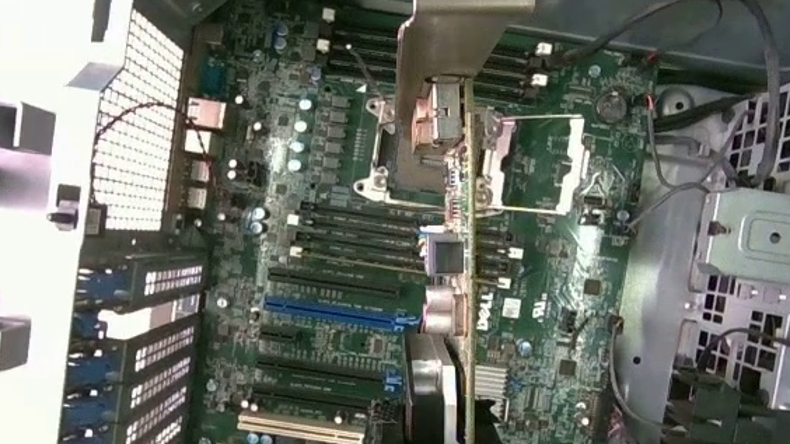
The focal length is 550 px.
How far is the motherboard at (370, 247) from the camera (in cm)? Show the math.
Real size ≈ 29.5 cm
Endpoints: (196, 227), (622, 276)
Size in the image = √((622 − 196)² + (276 − 227)²) = 429 px
Distance = focal length × real size ÷ size in the image = 550 × 29.5 ÷ 429 = 37.8 cm
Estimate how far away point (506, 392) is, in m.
0.382
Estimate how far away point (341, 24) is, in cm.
36.7
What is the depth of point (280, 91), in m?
0.374
